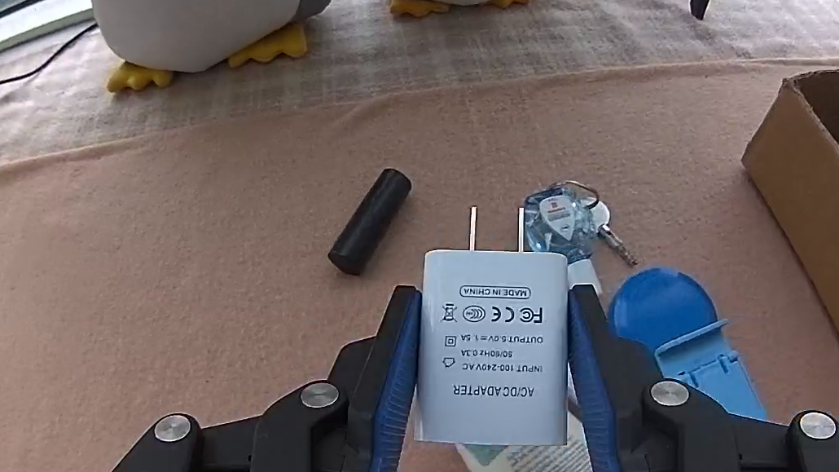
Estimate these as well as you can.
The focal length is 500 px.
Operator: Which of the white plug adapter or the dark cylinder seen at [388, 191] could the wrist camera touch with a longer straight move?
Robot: the dark cylinder
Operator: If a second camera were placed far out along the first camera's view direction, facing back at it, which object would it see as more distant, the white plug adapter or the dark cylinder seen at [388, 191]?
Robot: the white plug adapter
